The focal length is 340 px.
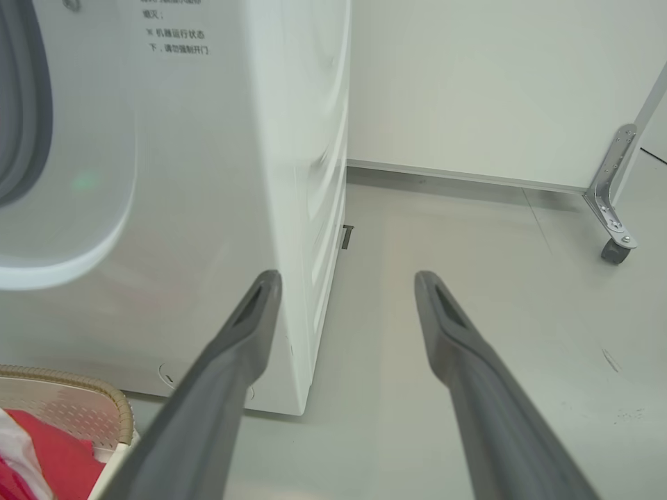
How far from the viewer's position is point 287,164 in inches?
8.79

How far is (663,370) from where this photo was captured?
0.496 m

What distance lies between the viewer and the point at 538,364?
0.503 meters

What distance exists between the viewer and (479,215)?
787mm

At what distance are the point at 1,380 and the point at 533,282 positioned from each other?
759 millimetres

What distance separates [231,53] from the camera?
0.483 ft

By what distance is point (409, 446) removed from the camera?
0.414m

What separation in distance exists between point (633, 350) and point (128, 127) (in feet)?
2.324

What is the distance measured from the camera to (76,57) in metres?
0.173

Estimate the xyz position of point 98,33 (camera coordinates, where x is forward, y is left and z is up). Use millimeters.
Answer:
(163, 116, 107)

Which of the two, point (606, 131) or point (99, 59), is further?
point (606, 131)

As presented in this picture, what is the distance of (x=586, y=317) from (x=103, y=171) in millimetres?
692

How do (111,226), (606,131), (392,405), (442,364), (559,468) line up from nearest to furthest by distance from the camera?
(559,468) → (442,364) → (111,226) → (392,405) → (606,131)

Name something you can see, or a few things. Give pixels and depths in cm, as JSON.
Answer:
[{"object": "caster", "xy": [611, 248], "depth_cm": 66.2}]

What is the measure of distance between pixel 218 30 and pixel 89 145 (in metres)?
0.125

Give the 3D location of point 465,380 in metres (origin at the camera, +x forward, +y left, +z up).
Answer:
(0.071, -0.027, -0.027)

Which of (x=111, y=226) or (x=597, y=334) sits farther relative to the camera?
(x=597, y=334)

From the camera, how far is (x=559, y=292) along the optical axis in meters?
0.614
